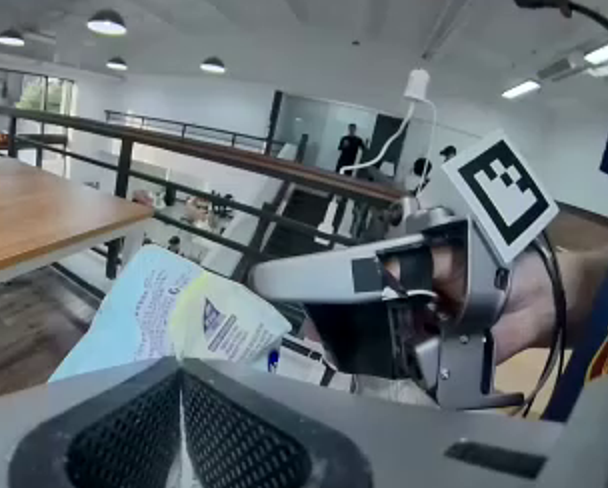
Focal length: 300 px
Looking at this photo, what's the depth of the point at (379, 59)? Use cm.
572
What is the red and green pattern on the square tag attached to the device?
The tag's pattern is black and white, not red and green.
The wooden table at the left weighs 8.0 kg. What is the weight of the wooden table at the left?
8.0 kg
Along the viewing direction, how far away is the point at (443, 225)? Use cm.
19
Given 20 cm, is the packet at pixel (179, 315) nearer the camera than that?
Yep.
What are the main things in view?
Gripper jaws, a handheld device with a marker tag, a plastic packet, a wooden table, railings, hanging lamps and a person
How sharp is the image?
It is somewhat soft and blurry, especially in the background.
